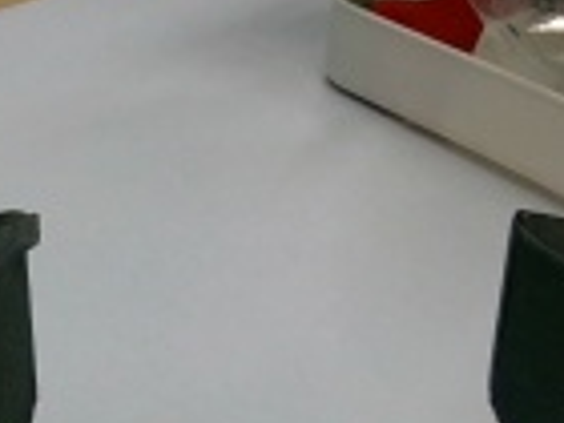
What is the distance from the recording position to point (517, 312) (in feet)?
0.346

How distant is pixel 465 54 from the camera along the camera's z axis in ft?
1.426

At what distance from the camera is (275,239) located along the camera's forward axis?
0.368 meters

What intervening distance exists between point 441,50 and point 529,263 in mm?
348

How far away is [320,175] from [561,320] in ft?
1.059

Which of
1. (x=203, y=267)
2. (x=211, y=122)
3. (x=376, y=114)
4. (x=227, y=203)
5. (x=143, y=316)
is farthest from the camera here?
(x=376, y=114)

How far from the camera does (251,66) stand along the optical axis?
0.497 m

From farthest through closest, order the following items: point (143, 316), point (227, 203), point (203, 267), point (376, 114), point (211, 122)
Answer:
point (376, 114), point (211, 122), point (227, 203), point (203, 267), point (143, 316)

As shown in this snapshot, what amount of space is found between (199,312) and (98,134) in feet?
0.411

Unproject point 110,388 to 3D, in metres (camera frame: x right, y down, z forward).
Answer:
(-0.057, 0.059, 0.282)

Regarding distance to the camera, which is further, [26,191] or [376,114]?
[376,114]

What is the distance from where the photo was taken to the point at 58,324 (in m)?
0.301

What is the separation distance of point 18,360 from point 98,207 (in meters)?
0.268

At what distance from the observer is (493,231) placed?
408 mm

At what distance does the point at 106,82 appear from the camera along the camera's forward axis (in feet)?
1.476

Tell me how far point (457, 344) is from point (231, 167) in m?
0.135

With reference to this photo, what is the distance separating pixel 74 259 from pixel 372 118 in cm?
20.2

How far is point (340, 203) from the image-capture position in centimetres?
40.1

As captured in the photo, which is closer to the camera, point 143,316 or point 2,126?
point 143,316

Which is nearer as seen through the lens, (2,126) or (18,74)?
(2,126)

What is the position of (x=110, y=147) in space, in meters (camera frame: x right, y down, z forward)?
(-0.079, -0.029, 0.402)

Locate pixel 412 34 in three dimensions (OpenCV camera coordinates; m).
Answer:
(0.062, -0.084, 0.444)

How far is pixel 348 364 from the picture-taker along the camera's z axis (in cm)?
31.6
